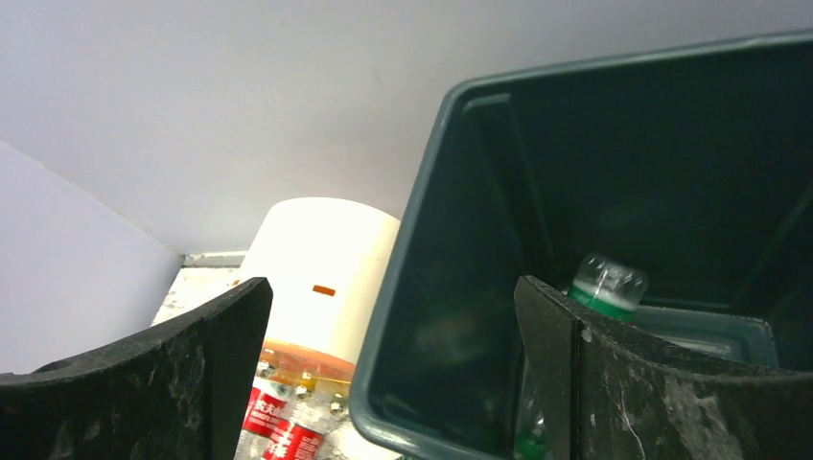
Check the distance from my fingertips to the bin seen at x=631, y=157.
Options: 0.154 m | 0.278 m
0.278 m
